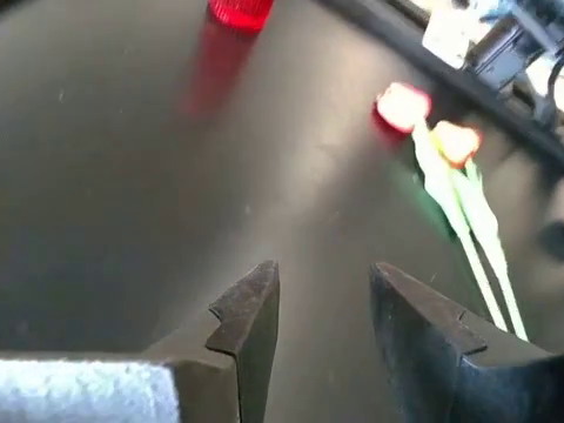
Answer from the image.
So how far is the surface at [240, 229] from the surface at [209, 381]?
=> Around 20.0 cm.
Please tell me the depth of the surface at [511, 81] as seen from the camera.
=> Approximately 40.2 cm.
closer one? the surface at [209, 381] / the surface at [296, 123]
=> the surface at [209, 381]
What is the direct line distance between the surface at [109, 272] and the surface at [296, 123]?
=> Around 17.4 cm.
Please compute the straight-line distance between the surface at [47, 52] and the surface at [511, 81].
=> It comes to 42.9 cm.
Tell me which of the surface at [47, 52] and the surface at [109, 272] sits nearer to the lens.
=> The nearer one is the surface at [109, 272].
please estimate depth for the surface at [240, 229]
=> 24.2 cm or so.
